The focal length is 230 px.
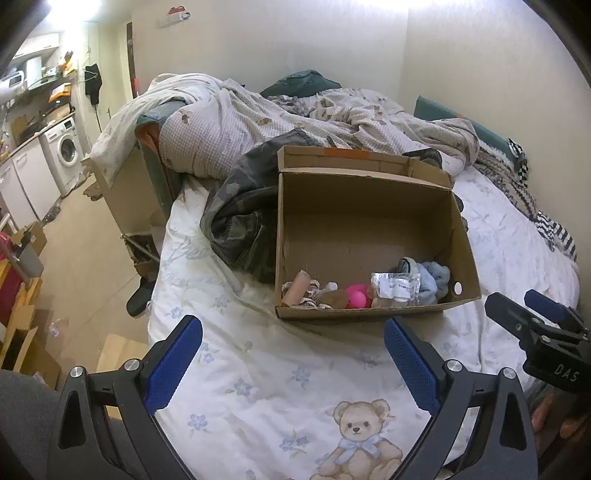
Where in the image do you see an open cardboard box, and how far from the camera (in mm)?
(369,207), 361 mm

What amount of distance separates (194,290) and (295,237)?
0.601 ft

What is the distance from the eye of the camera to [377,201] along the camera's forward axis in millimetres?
343

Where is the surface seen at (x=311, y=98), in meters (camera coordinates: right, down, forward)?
(0.103, -0.844, 1.049)

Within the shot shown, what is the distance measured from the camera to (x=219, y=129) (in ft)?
1.55

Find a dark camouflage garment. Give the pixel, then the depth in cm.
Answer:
(244, 211), 37.9 cm

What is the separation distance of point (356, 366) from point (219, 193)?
0.34 metres

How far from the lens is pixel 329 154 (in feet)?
1.47

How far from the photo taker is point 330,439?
0.619 ft

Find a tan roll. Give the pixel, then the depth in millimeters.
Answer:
(297, 286), 281 millimeters

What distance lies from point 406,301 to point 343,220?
178mm

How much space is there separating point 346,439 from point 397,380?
0.335ft

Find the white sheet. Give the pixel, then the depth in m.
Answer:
(259, 388), 0.235 m

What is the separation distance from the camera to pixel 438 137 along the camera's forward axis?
0.72 m

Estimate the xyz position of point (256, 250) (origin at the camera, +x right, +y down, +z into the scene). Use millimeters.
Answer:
(-55, -2, 340)

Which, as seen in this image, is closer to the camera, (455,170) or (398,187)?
(398,187)

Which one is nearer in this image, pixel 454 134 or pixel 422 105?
pixel 454 134

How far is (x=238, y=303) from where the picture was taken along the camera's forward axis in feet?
1.02

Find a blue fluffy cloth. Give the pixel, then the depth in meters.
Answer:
[434,279], 0.305 meters

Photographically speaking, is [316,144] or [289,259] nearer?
[289,259]

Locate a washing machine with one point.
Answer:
(68,151)

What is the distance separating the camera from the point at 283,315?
27.0 centimetres

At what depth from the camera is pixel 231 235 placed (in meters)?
0.35
